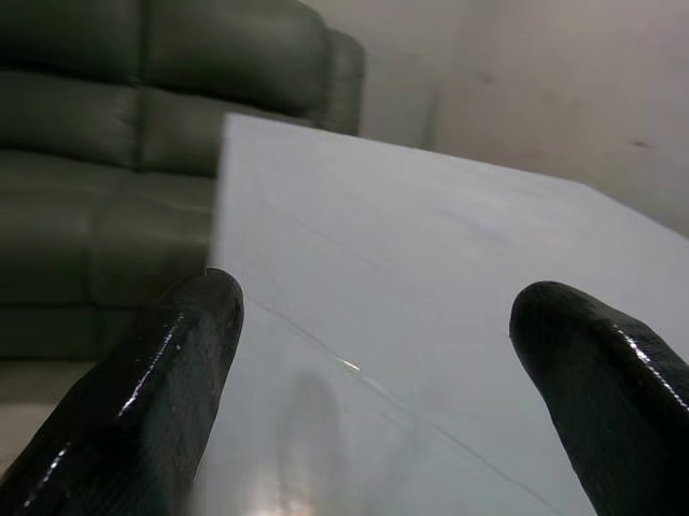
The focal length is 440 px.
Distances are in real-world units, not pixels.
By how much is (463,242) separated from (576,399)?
369mm

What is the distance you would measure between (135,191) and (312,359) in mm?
916

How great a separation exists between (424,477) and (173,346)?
0.141m

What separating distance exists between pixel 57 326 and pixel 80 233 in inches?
8.64

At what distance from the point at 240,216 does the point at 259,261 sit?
3.12 inches

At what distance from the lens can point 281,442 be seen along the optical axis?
0.170 m

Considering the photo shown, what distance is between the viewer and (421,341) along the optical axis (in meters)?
0.258

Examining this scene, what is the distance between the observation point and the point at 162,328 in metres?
0.069

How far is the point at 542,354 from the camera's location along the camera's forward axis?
0.090 m

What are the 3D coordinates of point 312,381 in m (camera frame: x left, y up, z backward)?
(0.019, -0.059, -0.207)

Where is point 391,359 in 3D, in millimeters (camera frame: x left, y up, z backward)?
(-21, -55, -236)

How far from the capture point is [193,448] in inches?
2.90

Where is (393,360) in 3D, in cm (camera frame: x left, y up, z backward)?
(-2.2, -5.6, -23.6)

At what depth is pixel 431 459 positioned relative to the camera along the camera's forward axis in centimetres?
18.1

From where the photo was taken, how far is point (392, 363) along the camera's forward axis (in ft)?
0.764

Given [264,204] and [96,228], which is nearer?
[264,204]

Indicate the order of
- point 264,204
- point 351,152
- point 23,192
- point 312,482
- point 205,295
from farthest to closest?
point 23,192, point 351,152, point 264,204, point 312,482, point 205,295

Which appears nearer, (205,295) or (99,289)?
(205,295)

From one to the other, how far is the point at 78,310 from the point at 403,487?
924 mm

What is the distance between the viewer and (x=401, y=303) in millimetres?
293

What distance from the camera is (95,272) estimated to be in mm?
838

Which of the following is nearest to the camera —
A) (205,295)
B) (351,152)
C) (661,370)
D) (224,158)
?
(661,370)
